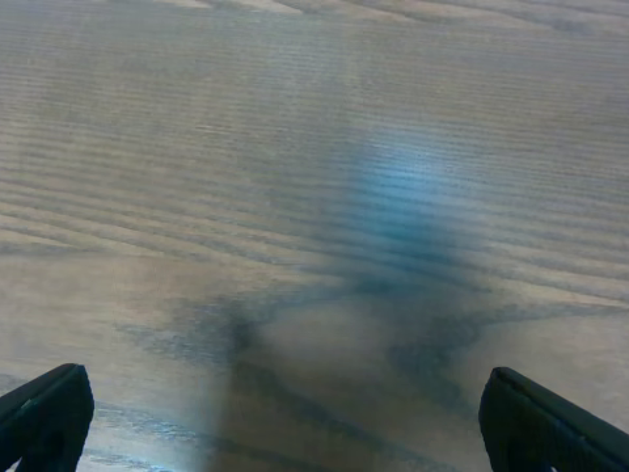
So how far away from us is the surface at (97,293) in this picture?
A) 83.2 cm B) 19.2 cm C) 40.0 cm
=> B) 19.2 cm
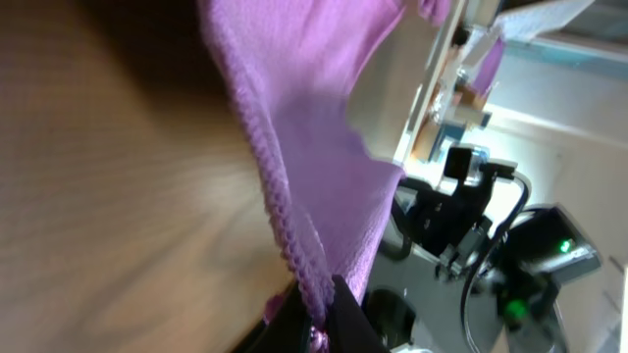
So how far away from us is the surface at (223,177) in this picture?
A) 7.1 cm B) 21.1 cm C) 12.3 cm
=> B) 21.1 cm
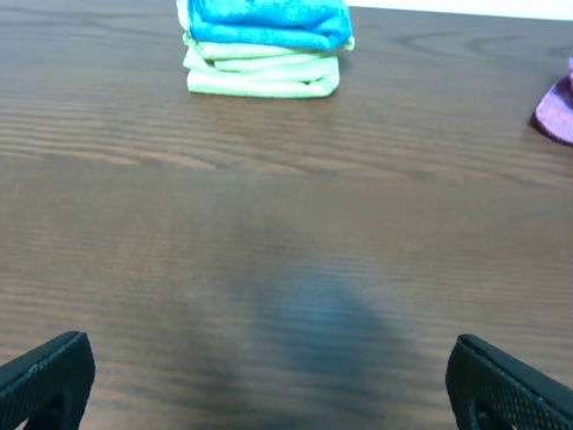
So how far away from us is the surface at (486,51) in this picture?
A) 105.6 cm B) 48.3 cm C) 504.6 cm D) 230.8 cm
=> B) 48.3 cm
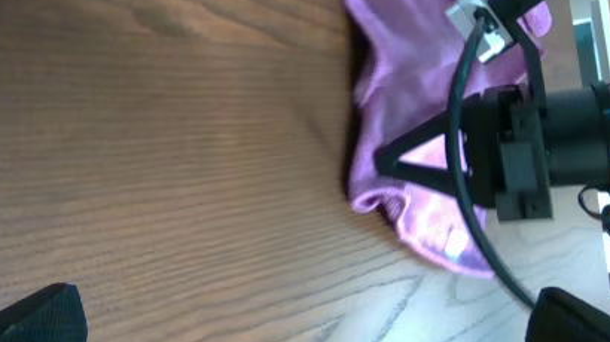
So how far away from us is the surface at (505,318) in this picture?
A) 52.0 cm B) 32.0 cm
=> A) 52.0 cm
